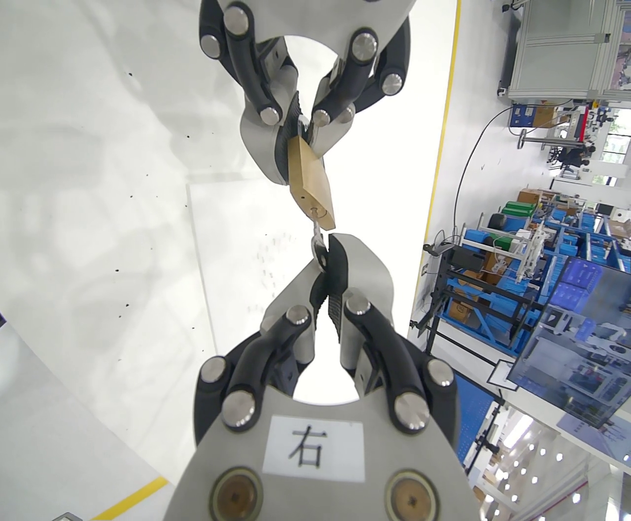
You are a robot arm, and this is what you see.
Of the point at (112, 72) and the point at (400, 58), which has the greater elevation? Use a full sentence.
Of the point at (112, 72) and the point at (400, 58), the point at (400, 58) is higher.

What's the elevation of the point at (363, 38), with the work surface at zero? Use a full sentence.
The point at (363, 38) is 0.158 meters above the work surface.

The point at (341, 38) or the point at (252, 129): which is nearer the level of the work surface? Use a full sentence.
The one that's lower is the point at (252, 129).

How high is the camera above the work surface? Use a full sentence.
The lens's height over the work surface is 0.230 meters.

